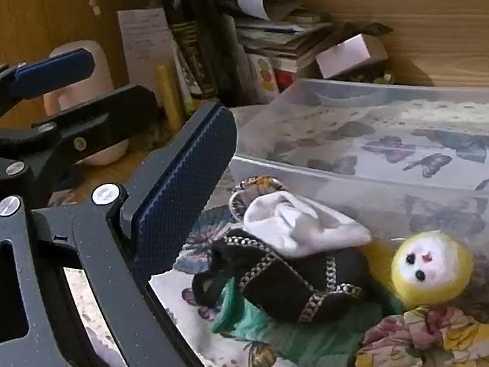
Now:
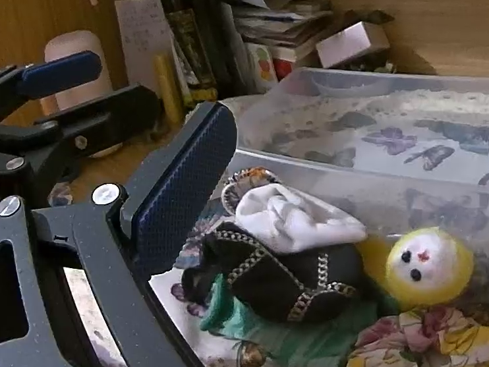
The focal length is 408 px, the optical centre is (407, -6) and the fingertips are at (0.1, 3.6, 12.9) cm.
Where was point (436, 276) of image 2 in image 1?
[439, 276]
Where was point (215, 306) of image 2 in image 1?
[226, 309]
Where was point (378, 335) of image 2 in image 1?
[384, 333]
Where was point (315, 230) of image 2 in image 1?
[322, 235]
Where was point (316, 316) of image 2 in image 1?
[324, 316]
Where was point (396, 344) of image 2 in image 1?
[401, 342]
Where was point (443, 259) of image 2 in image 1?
[446, 260]
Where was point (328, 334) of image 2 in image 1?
[335, 333]
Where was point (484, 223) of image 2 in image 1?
[481, 227]
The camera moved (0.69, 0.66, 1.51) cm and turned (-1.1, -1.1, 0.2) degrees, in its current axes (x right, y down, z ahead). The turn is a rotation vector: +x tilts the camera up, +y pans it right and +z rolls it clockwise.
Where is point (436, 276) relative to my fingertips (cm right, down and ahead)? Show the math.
Match in image 1: (439, 276)
Lens distortion: too large to triangulate
Depth ≈ 18.1 cm
Right of the camera ≈ 1.5 cm
Down from the camera ≈ 15.2 cm
Offset = (right, down, depth) - fingertips = (1.5, 15.2, 18.1) - (0.1, 3.6, 12.9) = (1.4, 11.6, 5.2) cm
Would closing now pinch that exact spot? no
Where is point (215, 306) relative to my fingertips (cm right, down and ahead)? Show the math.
Match in image 1: (226, 309)
Lens distortion: too large to triangulate
Depth ≈ 18.5 cm
Right of the camera ≈ -12.6 cm
Down from the camera ≈ 20.3 cm
Offset = (right, down, depth) - fingertips = (-12.6, 20.3, 18.5) - (0.1, 3.6, 12.9) = (-12.7, 16.7, 5.6) cm
Would closing now pinch that exact spot? no
